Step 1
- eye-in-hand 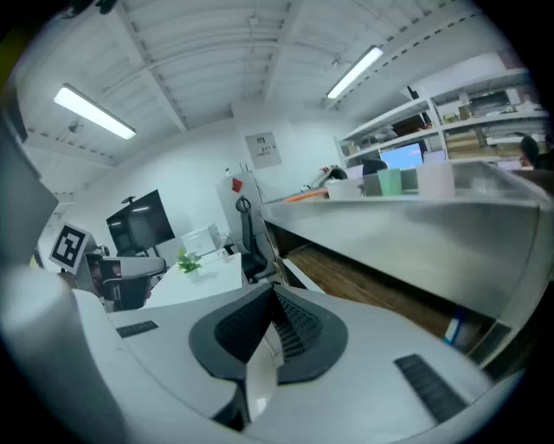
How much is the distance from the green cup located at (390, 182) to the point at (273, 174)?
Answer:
~1.93 m
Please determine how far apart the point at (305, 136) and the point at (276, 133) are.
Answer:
Estimated: 0.69 m.
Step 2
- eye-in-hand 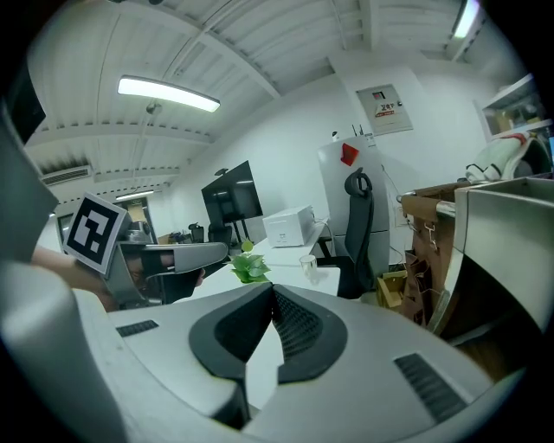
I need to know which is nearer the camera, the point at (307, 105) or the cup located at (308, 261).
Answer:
The cup located at (308, 261).
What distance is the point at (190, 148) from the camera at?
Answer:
Depth: 2.61 m.
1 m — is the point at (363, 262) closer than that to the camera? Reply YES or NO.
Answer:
YES
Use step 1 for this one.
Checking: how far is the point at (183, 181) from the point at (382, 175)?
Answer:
~2.48 m
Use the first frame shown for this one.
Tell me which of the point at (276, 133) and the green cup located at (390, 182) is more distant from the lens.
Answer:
The point at (276, 133) is more distant.
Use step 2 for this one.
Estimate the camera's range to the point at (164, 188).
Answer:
Close to 4.13 m.
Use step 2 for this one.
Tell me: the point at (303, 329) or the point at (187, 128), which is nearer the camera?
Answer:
The point at (303, 329) sits closer.
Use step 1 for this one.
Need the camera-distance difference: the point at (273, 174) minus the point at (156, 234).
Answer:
0.61 m behind.
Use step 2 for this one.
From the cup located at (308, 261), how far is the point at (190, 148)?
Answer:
Close to 3.54 m.
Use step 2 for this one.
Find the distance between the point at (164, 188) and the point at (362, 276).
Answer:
roughly 6.08 m
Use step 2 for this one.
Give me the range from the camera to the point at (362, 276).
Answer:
It's about 0.67 m away.
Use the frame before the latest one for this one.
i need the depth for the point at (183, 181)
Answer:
Close to 1.90 m.
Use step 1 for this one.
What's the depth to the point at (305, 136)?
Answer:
Roughly 2.28 m from the viewpoint.
